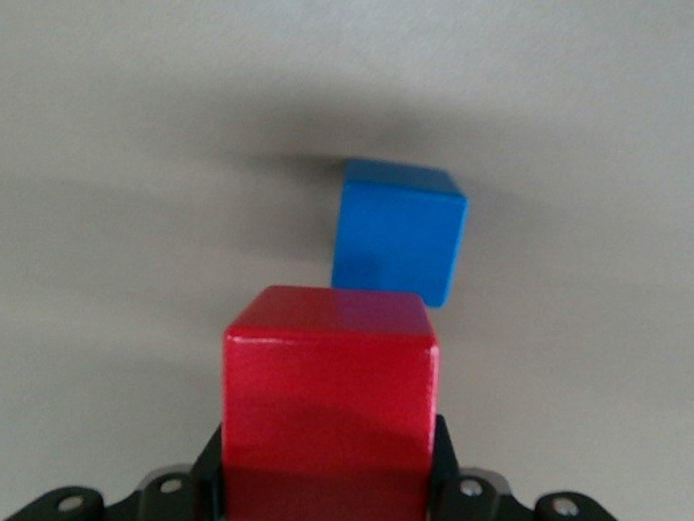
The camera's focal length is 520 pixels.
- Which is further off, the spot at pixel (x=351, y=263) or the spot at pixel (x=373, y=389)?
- The spot at pixel (x=351, y=263).
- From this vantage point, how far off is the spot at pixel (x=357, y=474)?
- 12.4 cm.
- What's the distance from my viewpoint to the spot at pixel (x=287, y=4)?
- 21.7 cm.
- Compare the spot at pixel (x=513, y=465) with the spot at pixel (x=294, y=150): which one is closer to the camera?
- The spot at pixel (x=294, y=150).
